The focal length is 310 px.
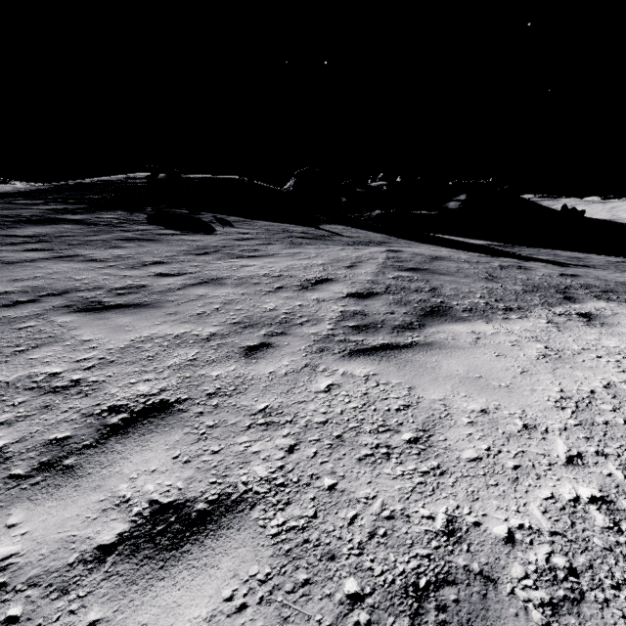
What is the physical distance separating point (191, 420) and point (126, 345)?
1.75 meters

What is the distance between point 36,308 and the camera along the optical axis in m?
4.62

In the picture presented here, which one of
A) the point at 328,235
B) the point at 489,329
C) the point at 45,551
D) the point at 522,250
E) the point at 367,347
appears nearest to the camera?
the point at 45,551

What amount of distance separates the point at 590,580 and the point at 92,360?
3927mm

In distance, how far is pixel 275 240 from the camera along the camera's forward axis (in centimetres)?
1095

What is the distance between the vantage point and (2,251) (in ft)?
24.6

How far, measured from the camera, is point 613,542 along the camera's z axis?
1.35 metres

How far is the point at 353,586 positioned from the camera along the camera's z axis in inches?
49.4

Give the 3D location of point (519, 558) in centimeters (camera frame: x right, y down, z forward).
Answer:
(87, 103, 131)

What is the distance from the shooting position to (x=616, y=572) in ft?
4.07

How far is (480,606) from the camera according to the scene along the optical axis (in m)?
1.17

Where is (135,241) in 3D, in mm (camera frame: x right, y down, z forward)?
(-5322, -2155, 9383)

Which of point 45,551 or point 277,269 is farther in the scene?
point 277,269

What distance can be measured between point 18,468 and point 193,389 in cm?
114

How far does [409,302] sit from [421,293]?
1.92ft

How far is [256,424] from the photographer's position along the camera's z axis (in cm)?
226

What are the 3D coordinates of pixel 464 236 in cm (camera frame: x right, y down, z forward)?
(2687, -1365, 5566)

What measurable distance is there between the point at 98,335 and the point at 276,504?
3300mm

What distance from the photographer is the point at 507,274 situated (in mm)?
7125

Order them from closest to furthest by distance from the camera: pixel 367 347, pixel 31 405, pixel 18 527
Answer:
pixel 18 527 < pixel 31 405 < pixel 367 347

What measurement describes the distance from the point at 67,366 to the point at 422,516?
3.39 m

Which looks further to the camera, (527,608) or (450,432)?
(450,432)

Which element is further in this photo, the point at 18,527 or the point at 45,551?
the point at 18,527
